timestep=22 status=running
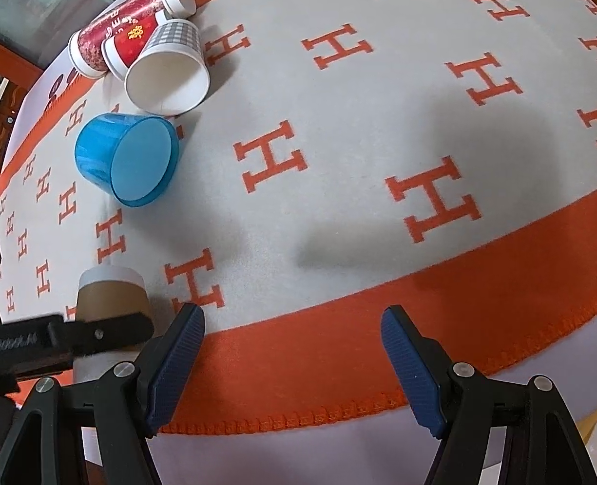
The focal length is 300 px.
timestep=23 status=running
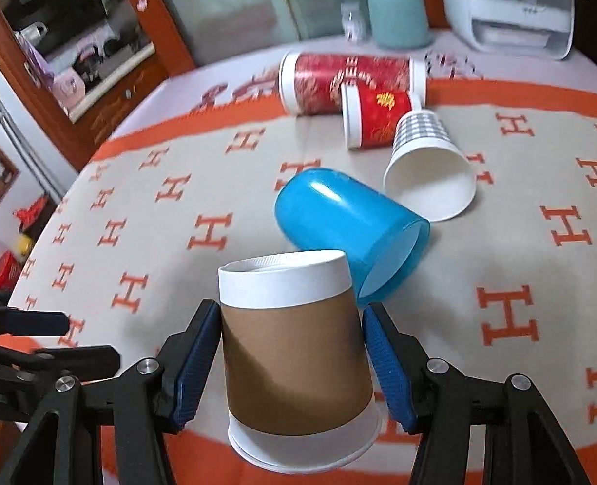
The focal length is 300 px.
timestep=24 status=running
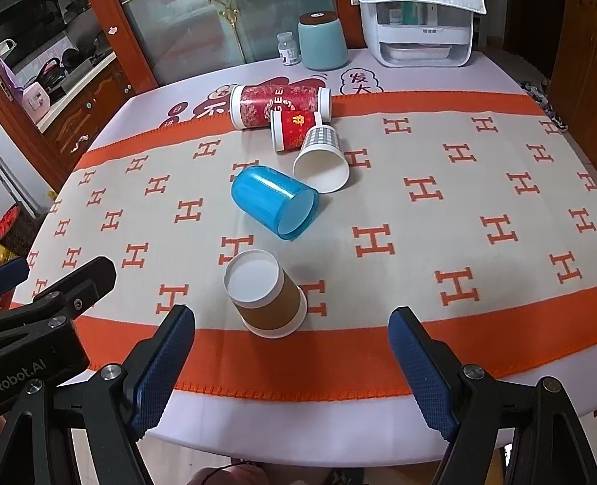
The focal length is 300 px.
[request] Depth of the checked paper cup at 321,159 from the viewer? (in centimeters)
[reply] 39.2
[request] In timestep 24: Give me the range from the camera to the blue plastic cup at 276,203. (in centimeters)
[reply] 34.9
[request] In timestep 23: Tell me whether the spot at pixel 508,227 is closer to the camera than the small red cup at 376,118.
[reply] Yes
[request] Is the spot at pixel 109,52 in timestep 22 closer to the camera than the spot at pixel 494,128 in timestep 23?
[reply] Yes
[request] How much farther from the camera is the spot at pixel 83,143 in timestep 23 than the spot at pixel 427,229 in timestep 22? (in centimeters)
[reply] 93.7
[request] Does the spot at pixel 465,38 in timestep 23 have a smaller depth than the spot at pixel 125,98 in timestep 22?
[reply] No
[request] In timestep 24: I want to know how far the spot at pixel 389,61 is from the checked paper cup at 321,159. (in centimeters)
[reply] 42.8
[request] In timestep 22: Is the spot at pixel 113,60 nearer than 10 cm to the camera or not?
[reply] No
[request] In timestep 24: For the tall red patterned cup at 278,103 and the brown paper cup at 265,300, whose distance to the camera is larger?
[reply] tall red patterned cup
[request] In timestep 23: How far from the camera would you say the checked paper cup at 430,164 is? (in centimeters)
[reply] 21.3
